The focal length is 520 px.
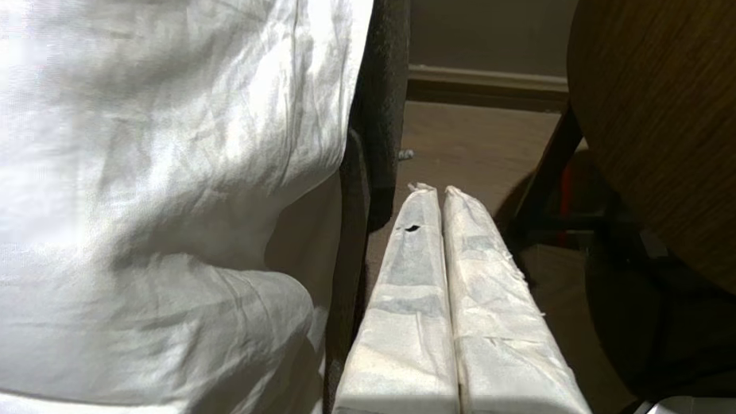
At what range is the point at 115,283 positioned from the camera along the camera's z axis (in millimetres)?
155

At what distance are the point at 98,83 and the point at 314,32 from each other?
108mm

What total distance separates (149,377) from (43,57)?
0.332 ft

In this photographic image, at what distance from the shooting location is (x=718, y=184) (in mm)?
256

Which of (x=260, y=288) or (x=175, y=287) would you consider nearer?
(x=175, y=287)

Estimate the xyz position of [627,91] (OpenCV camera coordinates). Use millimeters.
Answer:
(148, -66, 291)

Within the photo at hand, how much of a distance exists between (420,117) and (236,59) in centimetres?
64.7

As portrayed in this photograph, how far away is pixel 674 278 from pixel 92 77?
77.4cm

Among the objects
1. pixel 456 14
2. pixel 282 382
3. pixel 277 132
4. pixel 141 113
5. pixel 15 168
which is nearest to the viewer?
pixel 15 168

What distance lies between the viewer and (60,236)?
0.148 meters

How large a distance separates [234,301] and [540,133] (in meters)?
0.705

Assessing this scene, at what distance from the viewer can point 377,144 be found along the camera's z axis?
581 millimetres

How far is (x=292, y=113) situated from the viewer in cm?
21.9

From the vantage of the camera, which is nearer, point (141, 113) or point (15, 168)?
point (15, 168)

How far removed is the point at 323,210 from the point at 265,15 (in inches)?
7.08

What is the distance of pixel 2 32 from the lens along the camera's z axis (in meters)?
0.148

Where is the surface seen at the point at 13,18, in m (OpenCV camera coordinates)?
(-0.098, -0.052, 0.149)

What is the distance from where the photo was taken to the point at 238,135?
198 mm

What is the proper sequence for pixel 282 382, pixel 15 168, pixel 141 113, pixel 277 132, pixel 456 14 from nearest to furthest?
1. pixel 15 168
2. pixel 141 113
3. pixel 277 132
4. pixel 282 382
5. pixel 456 14

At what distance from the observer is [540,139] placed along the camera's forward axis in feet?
2.646

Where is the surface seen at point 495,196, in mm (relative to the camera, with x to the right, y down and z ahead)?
(196, -16, 786)

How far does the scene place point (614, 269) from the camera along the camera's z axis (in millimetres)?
734

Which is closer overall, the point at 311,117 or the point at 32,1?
the point at 32,1
